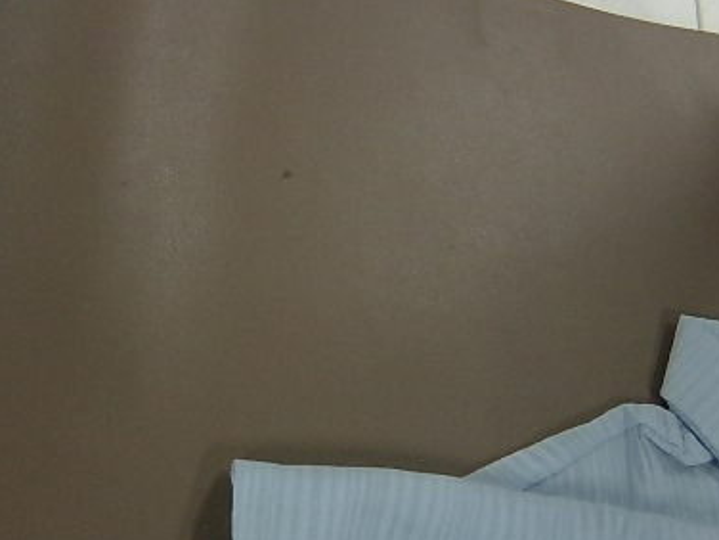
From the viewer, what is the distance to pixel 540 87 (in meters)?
0.39

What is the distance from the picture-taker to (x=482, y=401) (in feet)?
1.10

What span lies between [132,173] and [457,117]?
13.7cm

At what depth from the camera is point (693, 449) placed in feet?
1.14

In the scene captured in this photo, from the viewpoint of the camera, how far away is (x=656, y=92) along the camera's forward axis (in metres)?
0.41

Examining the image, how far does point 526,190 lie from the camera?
0.37 meters

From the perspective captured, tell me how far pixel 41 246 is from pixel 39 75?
0.07 m

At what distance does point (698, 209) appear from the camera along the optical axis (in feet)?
1.30

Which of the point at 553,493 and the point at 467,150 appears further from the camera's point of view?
the point at 467,150

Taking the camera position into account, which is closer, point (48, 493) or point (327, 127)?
point (48, 493)

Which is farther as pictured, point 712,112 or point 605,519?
point 712,112

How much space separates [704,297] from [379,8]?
18.7 centimetres

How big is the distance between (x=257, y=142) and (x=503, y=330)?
0.12 meters

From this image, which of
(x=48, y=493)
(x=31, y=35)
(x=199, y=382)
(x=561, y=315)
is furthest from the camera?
(x=561, y=315)

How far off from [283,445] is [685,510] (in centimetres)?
15.9

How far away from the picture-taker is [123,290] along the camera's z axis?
1.007 ft

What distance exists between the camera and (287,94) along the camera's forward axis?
0.35 metres

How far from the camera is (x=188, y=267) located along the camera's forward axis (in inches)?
12.46

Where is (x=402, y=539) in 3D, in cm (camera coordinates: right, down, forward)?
(1.5, 9.2, 30.6)

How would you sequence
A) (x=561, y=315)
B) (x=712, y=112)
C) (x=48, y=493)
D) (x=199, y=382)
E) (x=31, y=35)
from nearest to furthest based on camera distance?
(x=48, y=493)
(x=199, y=382)
(x=31, y=35)
(x=561, y=315)
(x=712, y=112)

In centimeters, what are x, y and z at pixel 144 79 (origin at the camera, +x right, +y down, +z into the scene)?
(-8.1, -7.2, 33.6)

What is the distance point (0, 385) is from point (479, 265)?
18.0 cm

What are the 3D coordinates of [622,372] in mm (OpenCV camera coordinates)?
(105, 41, 356)
